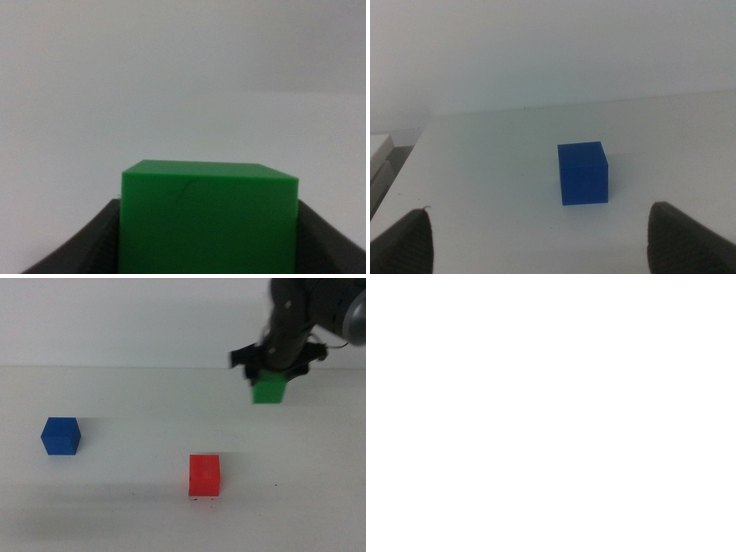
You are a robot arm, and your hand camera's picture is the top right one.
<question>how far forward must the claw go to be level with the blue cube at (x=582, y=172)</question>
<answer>~234 millimeters</answer>
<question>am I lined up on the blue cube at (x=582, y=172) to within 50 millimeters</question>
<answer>No</answer>
